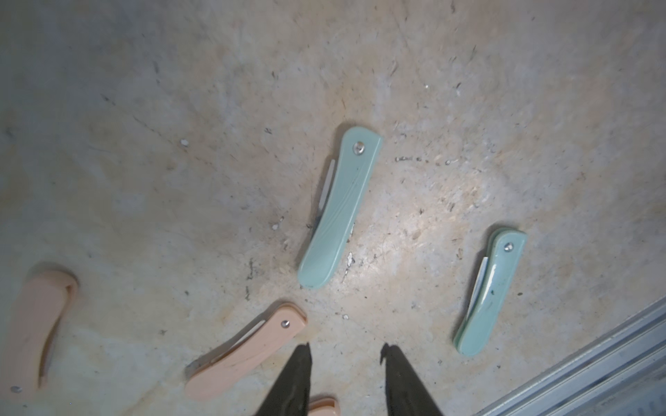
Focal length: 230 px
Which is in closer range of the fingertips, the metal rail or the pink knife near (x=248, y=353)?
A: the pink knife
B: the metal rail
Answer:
A
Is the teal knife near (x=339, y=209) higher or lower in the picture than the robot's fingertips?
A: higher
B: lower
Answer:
A
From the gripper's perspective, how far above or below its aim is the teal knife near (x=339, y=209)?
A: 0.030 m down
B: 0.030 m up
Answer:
B
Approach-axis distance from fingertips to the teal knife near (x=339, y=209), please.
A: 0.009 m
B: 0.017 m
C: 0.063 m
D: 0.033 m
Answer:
C
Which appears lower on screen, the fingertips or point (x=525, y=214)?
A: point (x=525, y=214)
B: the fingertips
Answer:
B
